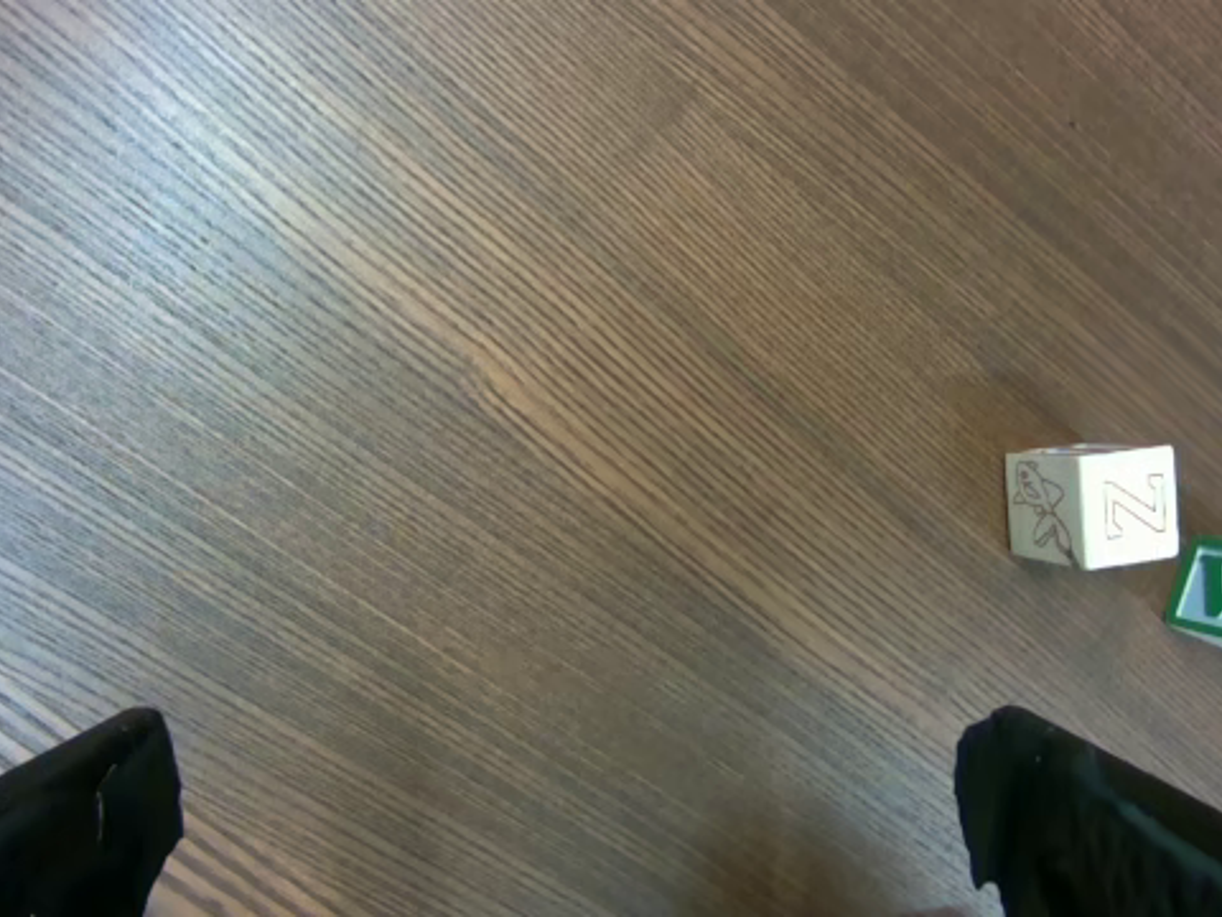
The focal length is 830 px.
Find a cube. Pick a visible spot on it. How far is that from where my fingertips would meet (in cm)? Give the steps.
Where the fingertips would meet: at (575, 753), depth ≈ 9.5 cm
Cube: at (1093, 492), depth ≈ 21.2 cm
Ahead = object depth − fingertip depth = 21.2 − 9.5 = 11.7 cm
Right of the fingertips ≈ 13.3 cm
Down from the fingertips ≈ -2.5 cm
Straight-line distance = √(ahead² + right² + down²) = √(11.7² + 13.3² + (-2.5)²) = 17.9 cm
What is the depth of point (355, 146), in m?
0.20
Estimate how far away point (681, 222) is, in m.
0.22
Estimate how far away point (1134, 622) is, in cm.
25.2
